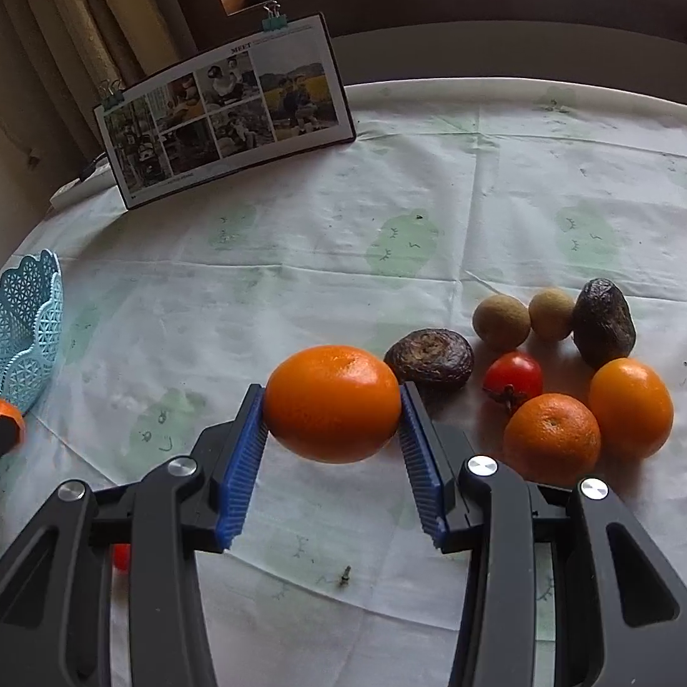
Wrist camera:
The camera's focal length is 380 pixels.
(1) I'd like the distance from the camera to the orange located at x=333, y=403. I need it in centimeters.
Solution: About 10.1 centimeters.
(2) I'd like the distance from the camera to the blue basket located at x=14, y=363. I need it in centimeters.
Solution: About 19.4 centimeters.
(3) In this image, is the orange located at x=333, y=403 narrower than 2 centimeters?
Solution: No.
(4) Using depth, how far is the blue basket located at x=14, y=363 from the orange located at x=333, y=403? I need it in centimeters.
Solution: I get 23.9 centimeters.
